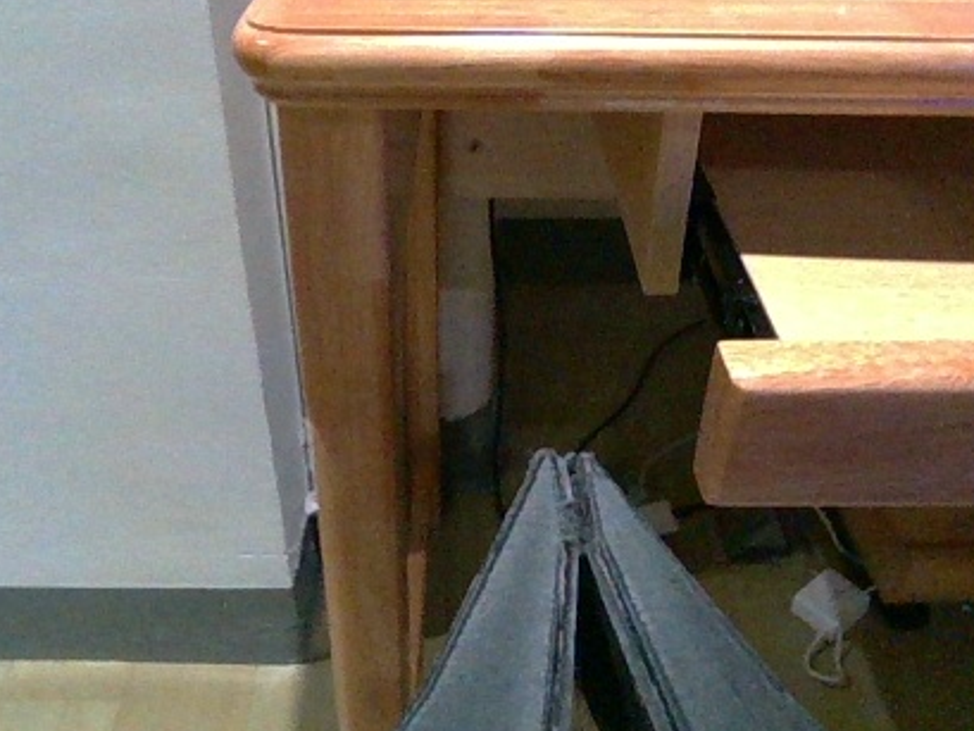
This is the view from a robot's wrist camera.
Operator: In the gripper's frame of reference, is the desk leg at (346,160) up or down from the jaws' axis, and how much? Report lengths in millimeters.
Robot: 60 down
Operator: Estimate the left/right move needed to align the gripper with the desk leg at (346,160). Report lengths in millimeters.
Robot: 54 to the left
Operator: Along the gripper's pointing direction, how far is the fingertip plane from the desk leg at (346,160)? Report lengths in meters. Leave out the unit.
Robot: 0.236
